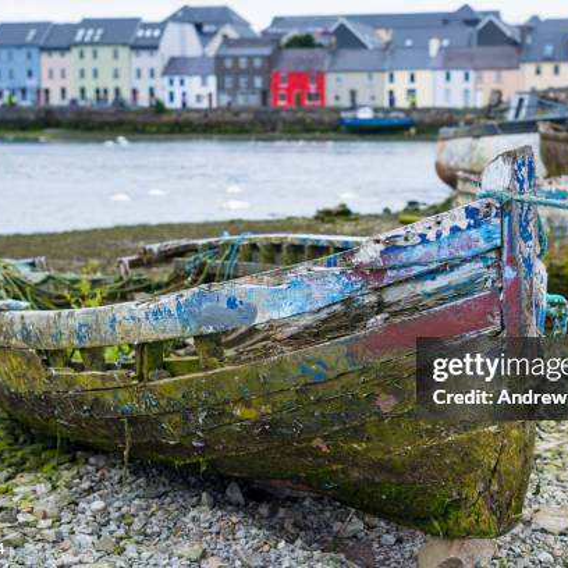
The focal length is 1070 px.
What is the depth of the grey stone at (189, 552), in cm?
544.5
